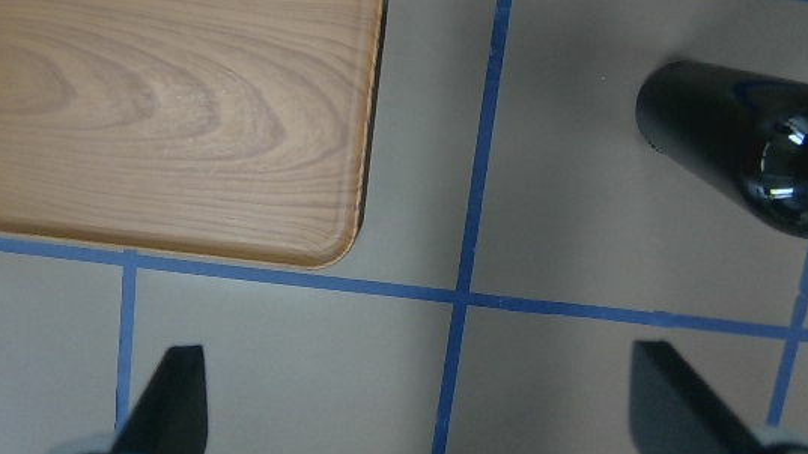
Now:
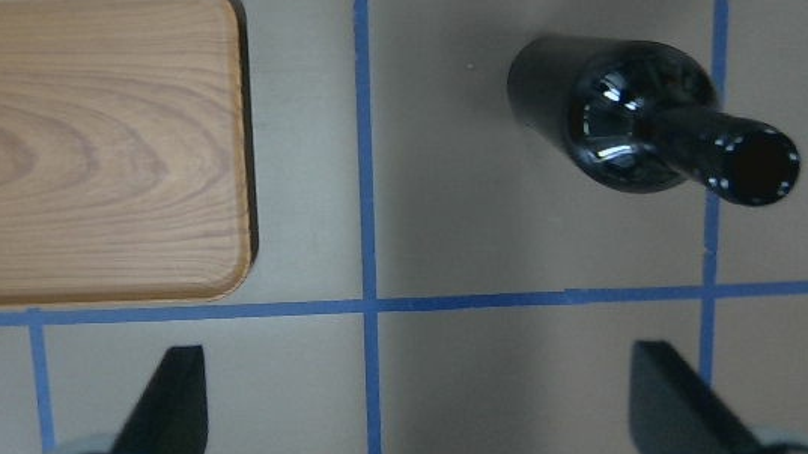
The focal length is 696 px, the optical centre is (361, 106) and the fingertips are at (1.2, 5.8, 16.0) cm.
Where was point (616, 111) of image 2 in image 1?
[798, 155]
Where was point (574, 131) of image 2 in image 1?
[747, 165]
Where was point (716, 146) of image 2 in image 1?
out of view
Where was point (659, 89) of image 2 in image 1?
out of view
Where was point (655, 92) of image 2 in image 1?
out of view
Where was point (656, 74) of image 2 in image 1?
out of view
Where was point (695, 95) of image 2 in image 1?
out of view
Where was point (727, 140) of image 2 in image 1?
out of view
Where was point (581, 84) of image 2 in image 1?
[762, 123]
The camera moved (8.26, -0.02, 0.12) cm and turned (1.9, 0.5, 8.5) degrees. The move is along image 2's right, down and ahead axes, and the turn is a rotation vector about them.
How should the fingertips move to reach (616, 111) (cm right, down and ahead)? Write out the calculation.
Same point in image 1: (798, 155)
Lens distortion: small
Without the rotation = (798, 155) rotated by (-1.9, -0.5, -8.5) degrees = (794, 113)
Disparity in x = 794 - 616 = 178 px
Pixels from centre = 794 - 361 = 433 px
Depth = (focal length * move right - pixels from centre * move ahead) / disparity = (696 * 8.26 - 433 * 0.12) / 178 = (5748.96 - 51.96) / 178 = 5697 / 178 = 32.0 cm
Right of the camera = (x - centre x) * depth / focal length = (616 - 361) * 32.0 / 696 = 11.7 cm
Down from the camera = (y - centre y) * depth / focal length = (111 - 106) * 32.0 / 696 = 0.2 cm
Offset = (right, down, depth) - fingertips = (11.7, 0.2, 32.0) - (1.2, 5.8, 16.0) = (10.5, -5.6, 16.0) cm
Would the fingertips close on that exact spot? no
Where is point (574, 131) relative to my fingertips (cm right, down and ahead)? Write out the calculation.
Same point in image 1: (747, 165)
Lens distortion: small
Without the rotation = (747, 165) rotated by (-1.9, -0.5, -8.5) degrees = (746, 131)
Disparity in x = 746 - 574 = 172 px
Pixels from centre = 746 - 361 = 385 px
Depth = (focal length * move right - pixels from centre * move ahead) / disparity = (696 * 8.26 - 385 * 0.12) / 172 = (5748.96 - 46.2) / 172 = 5702.76 / 172 = 33.2 cm
Right of the camera = (x - centre x) * depth / focal length = (574 - 361) * 33.2 / 696 = 10.2 cm
Down from the camera = (y - centre y) * depth / focal length = (131 - 106) * 33.2 / 696 = 1.2 cm
Offset = (right, down, depth) - fingertips = (10.2, 1.2, 33.2) - (1.2, 5.8, 16.0) = (9.0, -4.6, 17.2) cm
Would the fingertips close on that exact spot? no
